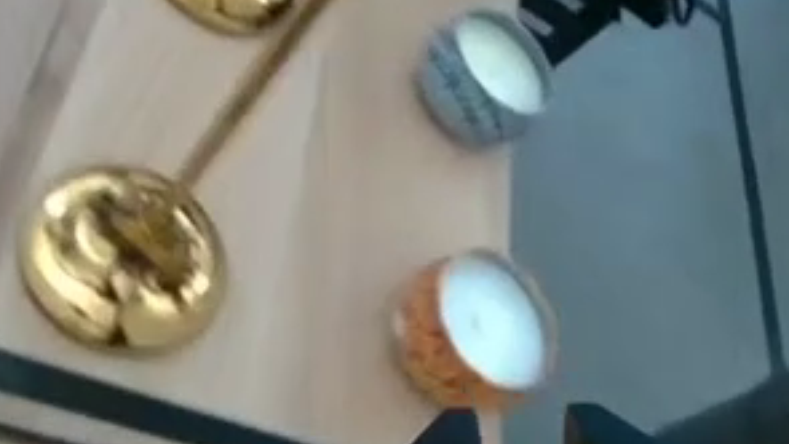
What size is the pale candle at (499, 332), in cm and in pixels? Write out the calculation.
True size ~ 5.7 cm
Opposite edges: (457, 258), (529, 386)
Apparent size = sqrt((529 - 457)**2 + (386 - 258)**2) = 147 px
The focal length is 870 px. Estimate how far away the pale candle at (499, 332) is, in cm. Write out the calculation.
Distance from the camera = focal length * true size / apparent size = 870 * 5.7 / 147 = 33.7 cm
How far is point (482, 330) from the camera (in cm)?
32.9
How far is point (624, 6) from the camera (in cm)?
87.2
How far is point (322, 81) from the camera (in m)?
0.377
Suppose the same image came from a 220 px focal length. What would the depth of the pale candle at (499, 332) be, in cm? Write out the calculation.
Distance from the camera = focal length * true size / apparent size = 220 * 5.7 / 147 = 8.5 cm
